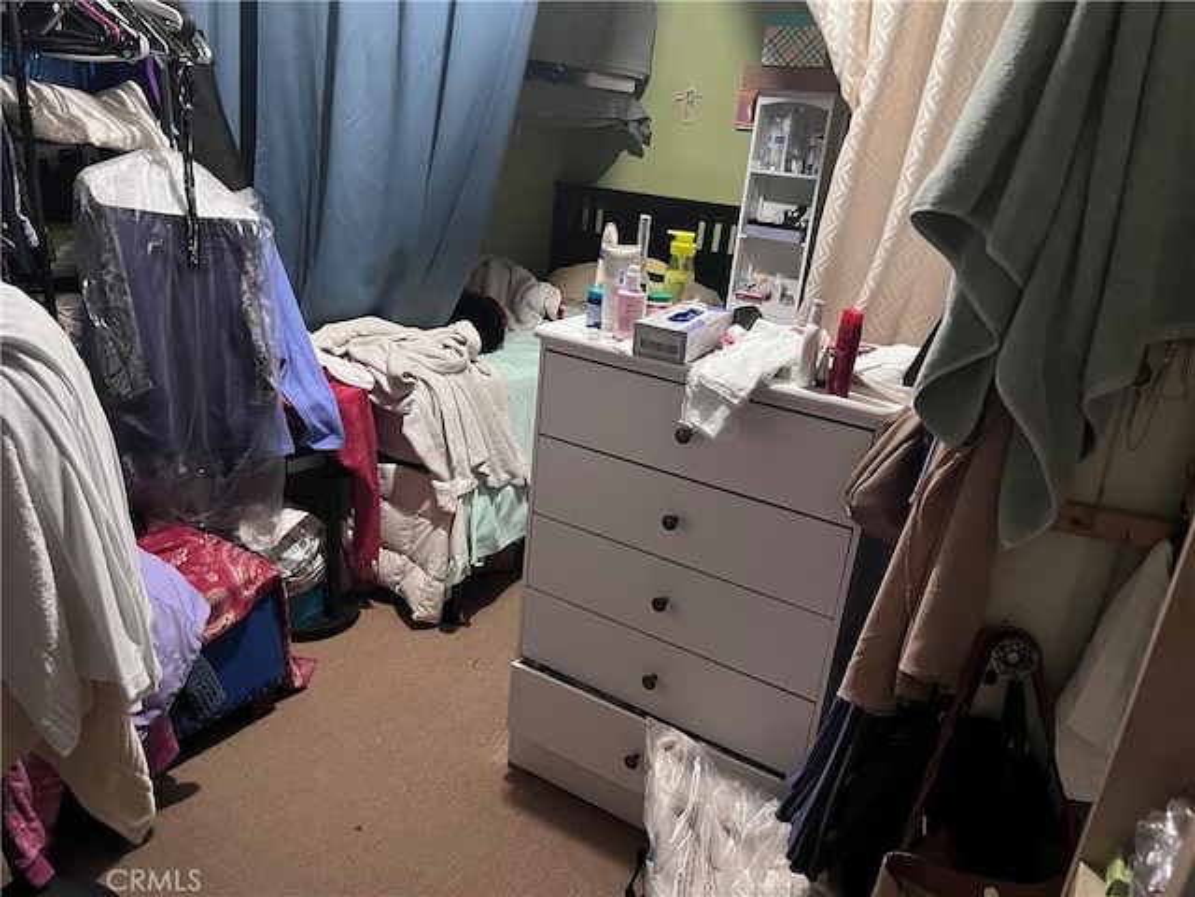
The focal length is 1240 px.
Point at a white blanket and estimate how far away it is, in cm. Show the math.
Position in the image: (437, 400)
Opposite edges: (361, 318), (516, 484)
Apparent size = √((516 − 361)² + (484 − 318)²) = 227 px
Physical size ≈ 56.0 cm
Depth = focal length × physical size / apparent size = 1240 × 56.0 / 227 = 305.9 cm
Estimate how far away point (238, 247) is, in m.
2.59
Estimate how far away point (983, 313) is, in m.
1.73
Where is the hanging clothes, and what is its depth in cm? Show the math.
Position in the image: (183, 341)
Opposite edges: (142, 150), (228, 531)
Apparent size = √((228 − 142)² + (531 − 150)²) = 391 px
Physical size ≈ 80.7 cm
Depth = focal length × physical size / apparent size = 1240 × 80.7 / 391 = 255.9 cm
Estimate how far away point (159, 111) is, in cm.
262.4
